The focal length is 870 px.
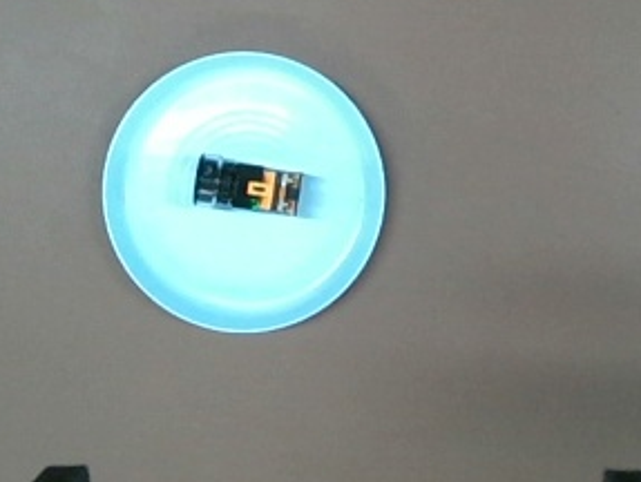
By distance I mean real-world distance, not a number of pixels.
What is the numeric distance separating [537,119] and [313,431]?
26.3cm

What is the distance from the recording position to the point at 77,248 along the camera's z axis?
1.985 feet

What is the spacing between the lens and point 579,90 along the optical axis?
22.65 inches

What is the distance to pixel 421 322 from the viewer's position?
594 mm

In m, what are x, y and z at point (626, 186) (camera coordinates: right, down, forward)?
(0.211, -0.038, 0.578)

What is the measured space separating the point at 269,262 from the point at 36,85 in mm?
197

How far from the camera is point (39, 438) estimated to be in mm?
616

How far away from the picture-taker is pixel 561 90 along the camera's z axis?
57.6 cm

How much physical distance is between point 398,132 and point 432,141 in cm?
2.4

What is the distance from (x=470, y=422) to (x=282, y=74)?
0.883ft

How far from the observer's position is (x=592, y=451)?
23.35 inches

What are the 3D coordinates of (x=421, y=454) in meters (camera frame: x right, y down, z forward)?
(0.070, 0.146, 0.601)

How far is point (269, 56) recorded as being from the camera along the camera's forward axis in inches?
22.44

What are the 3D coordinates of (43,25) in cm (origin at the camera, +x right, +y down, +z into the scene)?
(-18.6, -14.6, 59.5)

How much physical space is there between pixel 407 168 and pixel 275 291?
122 millimetres

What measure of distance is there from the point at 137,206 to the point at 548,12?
1.008 feet

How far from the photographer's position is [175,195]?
59.0 cm

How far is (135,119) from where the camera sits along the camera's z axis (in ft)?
1.903
